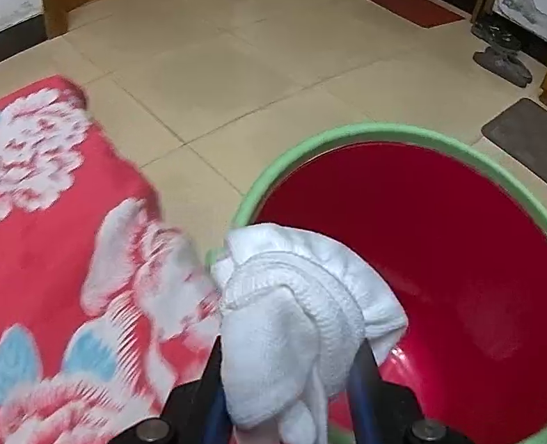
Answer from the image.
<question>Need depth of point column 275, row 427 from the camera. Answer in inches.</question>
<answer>3.4 inches.</answer>
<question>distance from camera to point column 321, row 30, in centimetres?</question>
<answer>162.5 centimetres.</answer>
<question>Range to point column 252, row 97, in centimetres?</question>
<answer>126.9 centimetres.</answer>
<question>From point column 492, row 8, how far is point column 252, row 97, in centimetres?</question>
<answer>155.3 centimetres.</answer>
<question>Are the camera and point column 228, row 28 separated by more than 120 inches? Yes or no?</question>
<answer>No.</answer>
